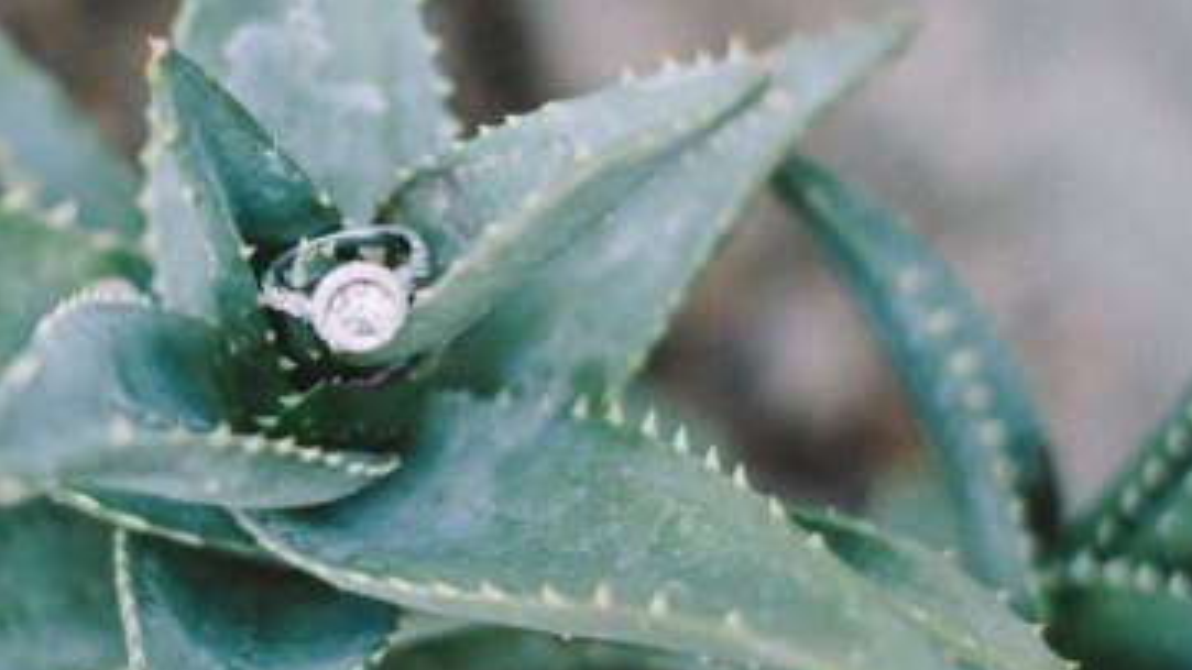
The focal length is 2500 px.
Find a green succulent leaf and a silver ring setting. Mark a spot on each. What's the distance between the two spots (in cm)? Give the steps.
Green succulent leaf: pixel (645, 542), depth ≈ 28.3 cm
Silver ring setting: pixel (351, 285), depth ≈ 28.3 cm
Gap across the image ≈ 4.4 cm
Depth gap = 28.3 - 28.3 = 0.0 cm
Straight-line distance = √(gap across the image² + depth gap²) = √(4.4² + 0.0²) = 4.4 cm
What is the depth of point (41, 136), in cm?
36.5
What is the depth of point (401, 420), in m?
0.31
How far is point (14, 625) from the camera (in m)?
0.32
